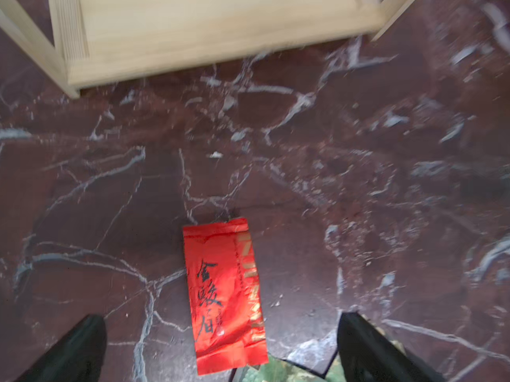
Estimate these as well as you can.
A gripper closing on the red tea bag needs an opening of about 5.3 cm.
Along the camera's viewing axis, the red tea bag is 20.9 cm out.
